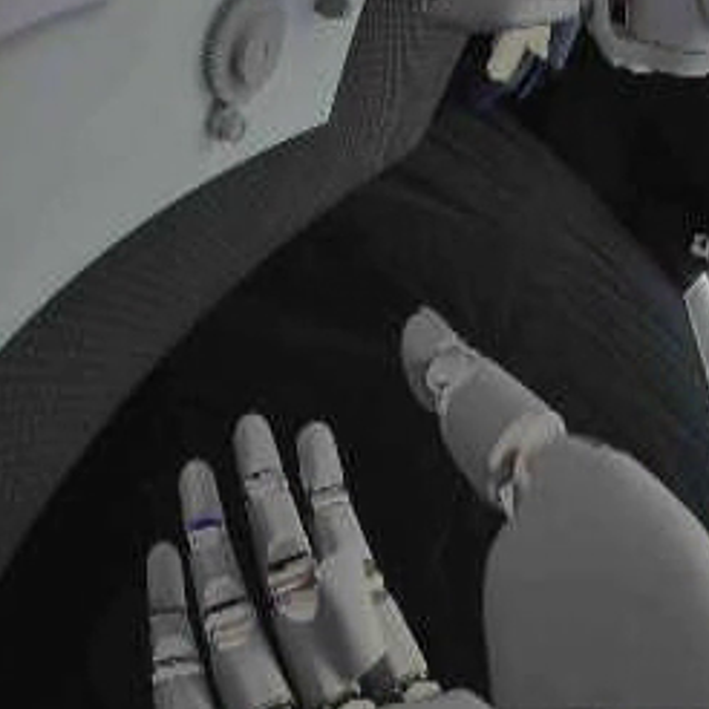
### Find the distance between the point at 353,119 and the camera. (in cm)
About 45.3cm.

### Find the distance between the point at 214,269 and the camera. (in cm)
About 35.6cm.

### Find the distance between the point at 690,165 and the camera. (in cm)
About 203.1cm.

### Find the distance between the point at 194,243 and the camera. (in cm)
About 30.7cm.

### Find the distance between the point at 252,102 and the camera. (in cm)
About 27.3cm.

